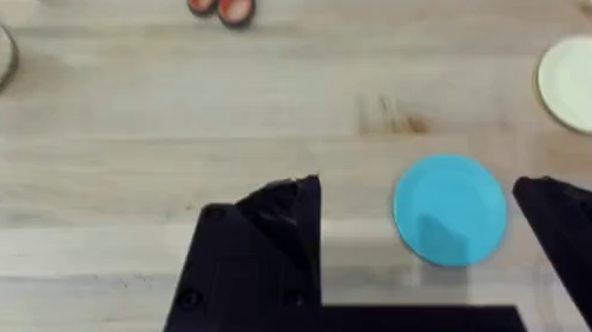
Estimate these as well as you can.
Tell me the distance between the spot at pixel x=405, y=145 and the spot at pixel x=546, y=150.
(A) 5.9 in
(B) 27.8 in
(C) 16.6 in
(D) 9.9 in
A

Depth reading at the spot at pixel x=81, y=125?
(A) 11.1 in
(B) 51.0 in
(C) 30.7 in
(D) 18.4 in
D

Let me know the depth of the spot at pixel x=405, y=145.
(A) 10.6 in
(B) 6.3 in
(C) 3.8 in
(D) 17.7 in
D

From this vantage point, how far off is the spot at pixel x=469, y=158?
(A) 17.4 in
(B) 34.8 in
A

The spot at pixel x=469, y=158 is how far from the spot at pixel x=81, y=125?
(A) 31.9 in
(B) 16.2 in
B

